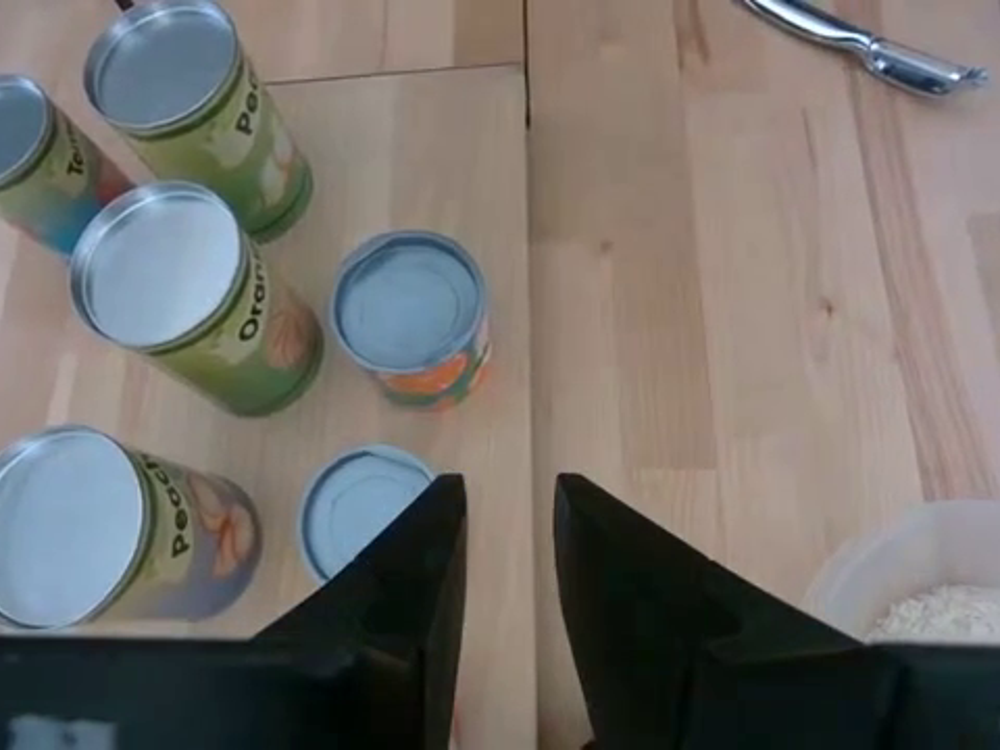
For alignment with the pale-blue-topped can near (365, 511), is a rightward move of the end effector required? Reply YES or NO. NO
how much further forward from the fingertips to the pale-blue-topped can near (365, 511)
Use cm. 15.3
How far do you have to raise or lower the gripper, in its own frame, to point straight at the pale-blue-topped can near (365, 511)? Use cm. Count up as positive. -9.4
